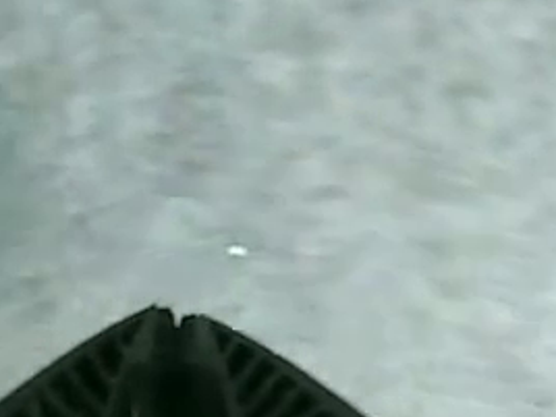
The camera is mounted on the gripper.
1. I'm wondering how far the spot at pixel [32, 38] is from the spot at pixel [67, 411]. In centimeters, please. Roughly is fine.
Approximately 8cm.
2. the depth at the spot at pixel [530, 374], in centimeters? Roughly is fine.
Depth: 18cm.
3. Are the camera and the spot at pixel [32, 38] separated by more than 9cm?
Yes.
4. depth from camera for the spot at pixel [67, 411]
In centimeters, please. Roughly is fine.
It's roughly 11cm from the lens.
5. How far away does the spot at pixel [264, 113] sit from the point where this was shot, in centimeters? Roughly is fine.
Estimated at 17cm.
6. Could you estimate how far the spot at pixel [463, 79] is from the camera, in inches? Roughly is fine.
7in or so.
